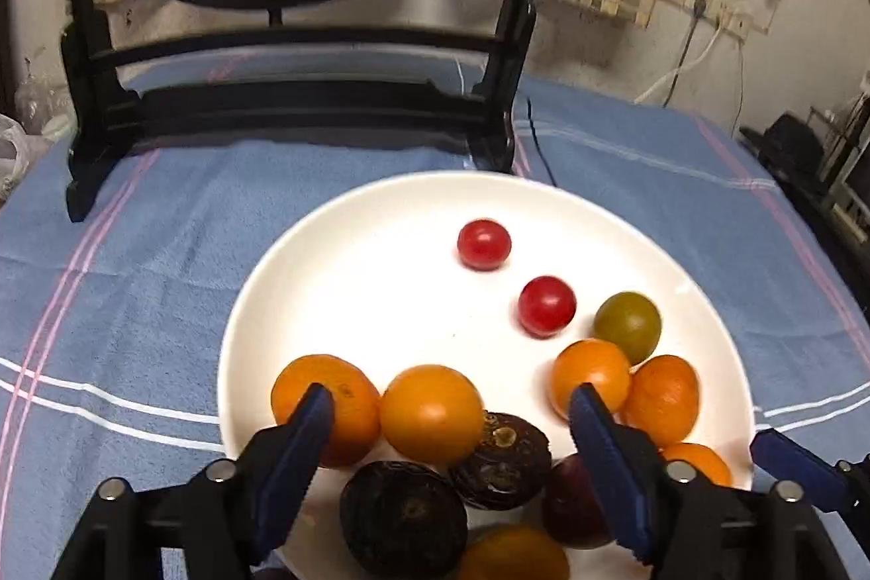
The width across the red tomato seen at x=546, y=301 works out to 3.1 cm.
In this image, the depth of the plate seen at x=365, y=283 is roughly 21.0 cm.
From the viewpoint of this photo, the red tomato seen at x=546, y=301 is 19.7 cm away.
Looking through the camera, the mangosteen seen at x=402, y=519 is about 11.7 cm away.
